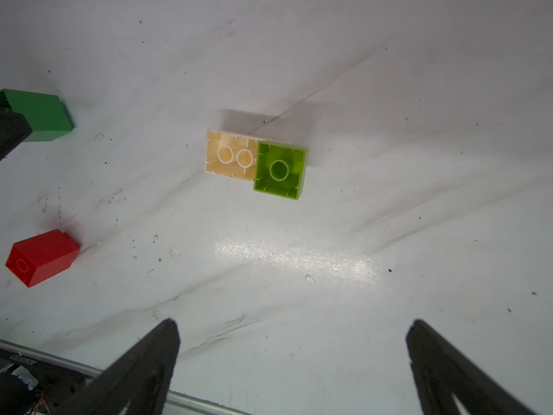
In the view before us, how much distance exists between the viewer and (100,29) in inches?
8.23

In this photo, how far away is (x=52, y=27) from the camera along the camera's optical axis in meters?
0.22

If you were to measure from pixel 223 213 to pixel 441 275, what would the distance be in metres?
0.19

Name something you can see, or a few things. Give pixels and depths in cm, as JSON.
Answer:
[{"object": "cream brick", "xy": [229, 155], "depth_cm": 18.2}, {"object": "lime brick", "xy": [280, 170], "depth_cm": 15.9}]

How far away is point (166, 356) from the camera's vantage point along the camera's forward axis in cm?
9.3

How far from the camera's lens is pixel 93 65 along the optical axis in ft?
0.72

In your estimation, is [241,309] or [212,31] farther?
[241,309]

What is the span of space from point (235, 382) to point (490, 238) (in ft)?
0.92

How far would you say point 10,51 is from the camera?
0.24 metres

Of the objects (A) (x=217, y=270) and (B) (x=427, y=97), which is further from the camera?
(A) (x=217, y=270)

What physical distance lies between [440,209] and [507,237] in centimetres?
5.1

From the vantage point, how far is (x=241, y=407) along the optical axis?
0.28 metres

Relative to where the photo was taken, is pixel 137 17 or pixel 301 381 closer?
pixel 137 17

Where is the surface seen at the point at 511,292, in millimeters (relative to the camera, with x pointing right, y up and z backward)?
(183, -62, -174)

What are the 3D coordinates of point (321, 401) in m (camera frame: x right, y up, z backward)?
(0.047, -0.187, -0.248)

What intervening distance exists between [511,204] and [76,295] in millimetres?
443

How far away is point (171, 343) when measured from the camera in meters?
0.10

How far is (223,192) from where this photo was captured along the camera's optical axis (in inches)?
8.52
